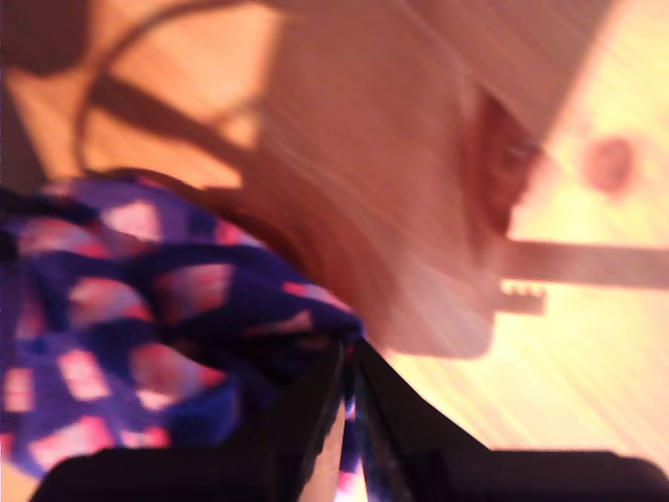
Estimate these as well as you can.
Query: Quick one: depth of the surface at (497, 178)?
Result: Around 0.137m.
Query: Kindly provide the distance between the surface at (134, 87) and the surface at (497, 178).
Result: My estimate is 0.109m.
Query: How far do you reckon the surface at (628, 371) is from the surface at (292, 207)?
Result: That's roughly 0.116m.
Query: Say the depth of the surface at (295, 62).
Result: Depth: 0.132m.
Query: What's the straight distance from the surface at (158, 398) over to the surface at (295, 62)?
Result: That's roughly 0.096m.
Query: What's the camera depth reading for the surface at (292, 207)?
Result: The camera is 0.147m from the surface at (292, 207).
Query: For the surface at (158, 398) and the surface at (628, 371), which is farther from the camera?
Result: Probably the surface at (628, 371).
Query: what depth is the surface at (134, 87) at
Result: About 0.140m from the camera.
